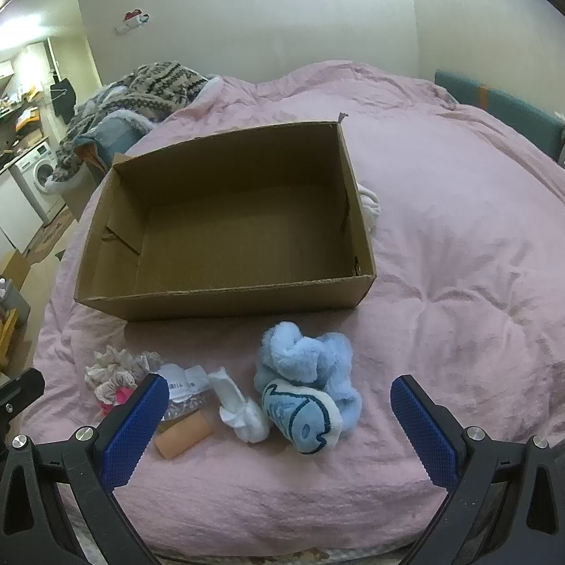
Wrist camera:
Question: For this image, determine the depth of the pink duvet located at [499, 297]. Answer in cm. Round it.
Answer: 23 cm.

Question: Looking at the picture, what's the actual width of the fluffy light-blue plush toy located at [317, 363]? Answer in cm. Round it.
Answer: 6 cm.

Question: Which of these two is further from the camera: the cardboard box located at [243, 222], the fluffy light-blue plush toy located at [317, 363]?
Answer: The cardboard box.

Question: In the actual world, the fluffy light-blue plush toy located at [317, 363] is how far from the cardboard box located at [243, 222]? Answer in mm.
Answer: 218 mm.

